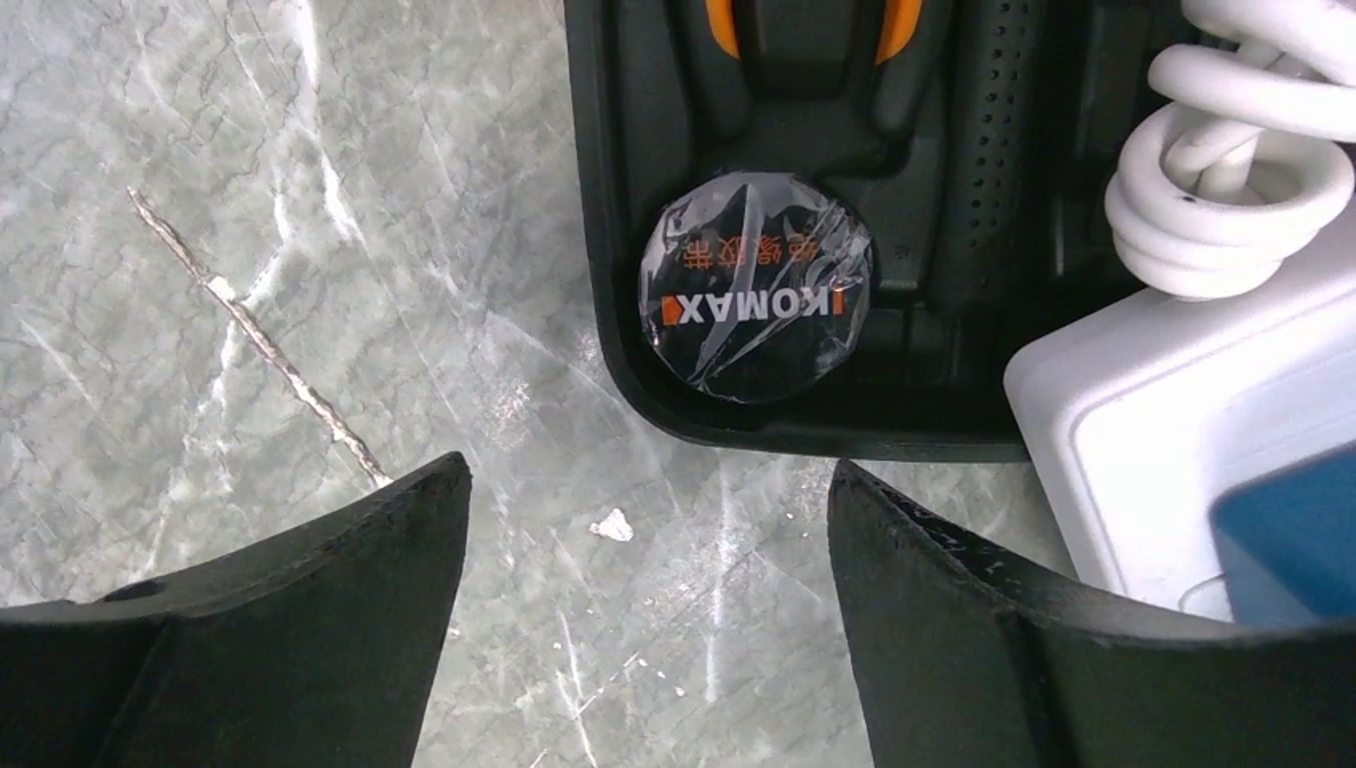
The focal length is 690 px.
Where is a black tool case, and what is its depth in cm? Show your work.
Pixel: (973, 184)
Endpoints: (880, 68), (880, 458)
Size in pixels = 458 - 68 = 390 px
Physical size ≈ 8.7 cm
Depth = focal length × physical size / size in pixels = 690 × 8.7 / 390 = 15.4 cm
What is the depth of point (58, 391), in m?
0.195
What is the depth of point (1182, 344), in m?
0.122
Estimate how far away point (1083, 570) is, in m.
0.148
